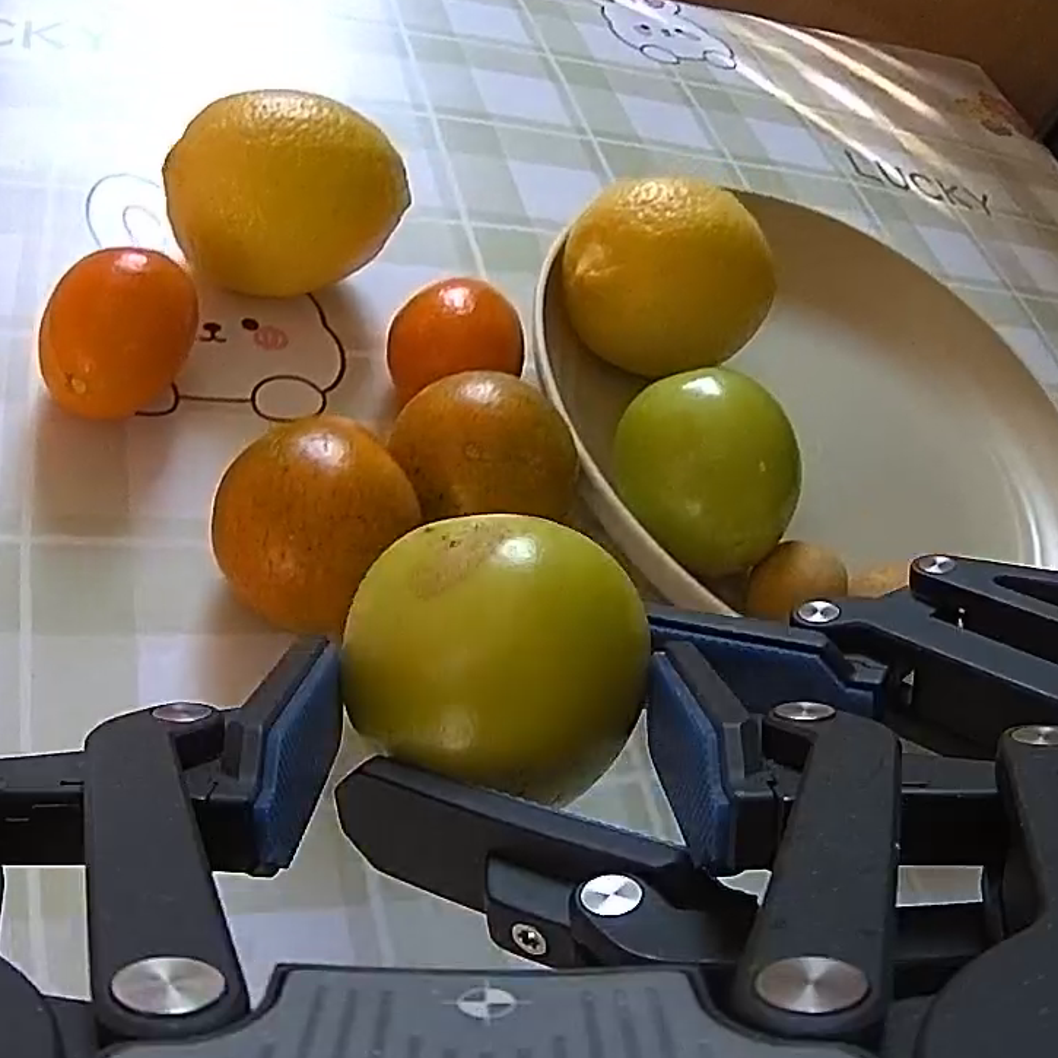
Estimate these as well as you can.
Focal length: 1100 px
Operator: Pushing it toward the image centre, which direction does the lemon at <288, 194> go: right or left?
Robot: right
Operator: Should a gripper that must stay clear of the lemon avoid moving left from the green fruit at <701, 464>, as seen by the camera?
Robot: yes
Operator: In an unaltered print of this photo, which half, right or left, should you tell a friend to check for the part of the plate at <928, 431>?
Robot: right
Operator: When the green fruit at <701, 464> is dragged toward the photo's centre, which side of it trails, left or right?
Robot: right
Operator: Would the plate at <928, 431> sit on the right once the photo is rotated through 180 degrees?
Robot: no
